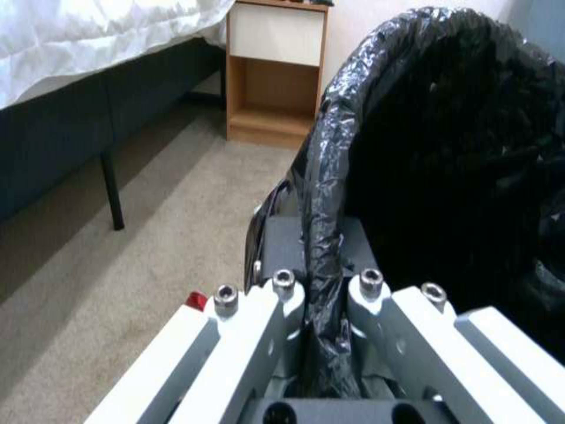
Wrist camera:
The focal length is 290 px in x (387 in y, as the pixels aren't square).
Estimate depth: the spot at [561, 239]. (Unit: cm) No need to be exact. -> 17 cm.
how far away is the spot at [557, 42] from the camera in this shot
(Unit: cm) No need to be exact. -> 119 cm.
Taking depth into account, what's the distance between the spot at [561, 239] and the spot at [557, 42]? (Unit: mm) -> 1511 mm.
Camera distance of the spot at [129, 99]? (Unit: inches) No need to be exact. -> 29 in.
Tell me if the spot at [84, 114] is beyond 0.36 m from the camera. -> Yes.
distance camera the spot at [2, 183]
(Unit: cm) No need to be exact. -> 44 cm.
